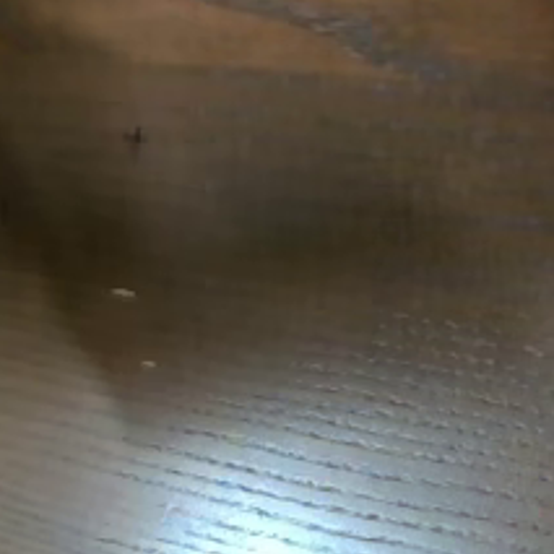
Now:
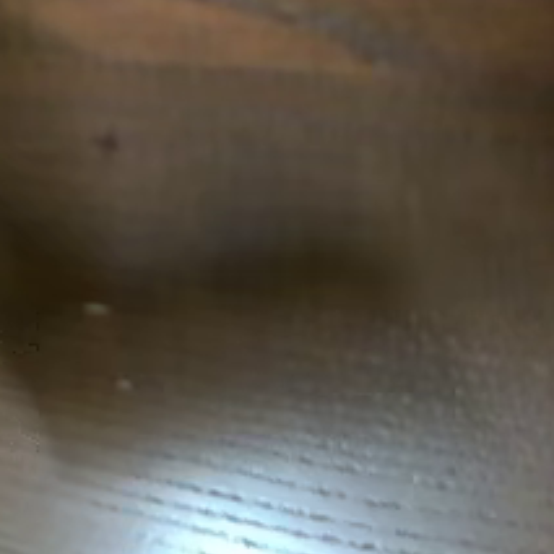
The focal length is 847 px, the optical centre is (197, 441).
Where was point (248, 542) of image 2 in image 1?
[261, 511]
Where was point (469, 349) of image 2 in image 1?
[468, 333]
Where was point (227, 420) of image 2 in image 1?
[243, 397]
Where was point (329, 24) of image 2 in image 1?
[341, 29]
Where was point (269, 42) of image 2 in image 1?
[285, 46]
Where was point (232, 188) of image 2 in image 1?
[250, 181]
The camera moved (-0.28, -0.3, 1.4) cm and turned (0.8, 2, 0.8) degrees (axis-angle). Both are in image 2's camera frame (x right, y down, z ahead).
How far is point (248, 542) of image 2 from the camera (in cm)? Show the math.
Same point in image 1: (261, 511)
Lens distortion: small
With the camera's turn undone = (261, 511) rotated by (-0.8, -2, -0.8) degrees = (232, 522)
Shift in y = 522 - 542 = -20 px
Pixels from centre = 522 - 441 = 81 px
Depth = (focal length × move down - pixels from centre × move ahead) / shift = (847 × (-0.3) - 81 × 1.4) / (-20) = (-254.1 - 113.4) / (-20) = -367.5 / (-20) = 18.4 cm
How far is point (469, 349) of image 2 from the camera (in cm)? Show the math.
Same point in image 1: (468, 333)
Lens distortion: small
With the camera's turn undone = (468, 333) rotated by (-0.8, -2, -0.8) degrees = (434, 343)
Shift in x = 434 - 469 = -35 px
Pixels from centre = 434 - 197 = 237 px
Depth = (focal length × move right - pixels from centre × move ahead) / shift = (847 × (-0.28) - 237 × 1.4) / (-35) = (-237.16 - 331.8) / (-35) = -568.96 / (-35) = 16.3 cm
